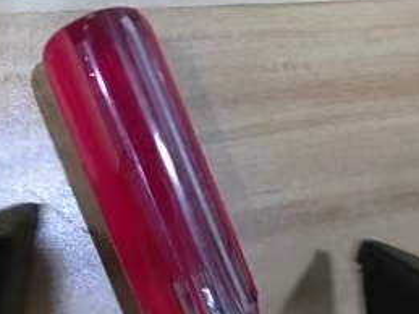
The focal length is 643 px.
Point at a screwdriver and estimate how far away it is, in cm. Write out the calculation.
Position in the image: (152, 212)
Edges: (119, 262), (229, 218)
Span in the image = √((229 − 119)² + (262 − 218)²) = 118 px
Physical span ≈ 2.0 cm
Distance from the camera = focal length × physical span ÷ span in the image = 643 × 2.0 ÷ 118 = 10.9 cm
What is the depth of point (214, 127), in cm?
13.4
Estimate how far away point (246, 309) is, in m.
0.11
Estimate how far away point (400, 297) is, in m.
0.10
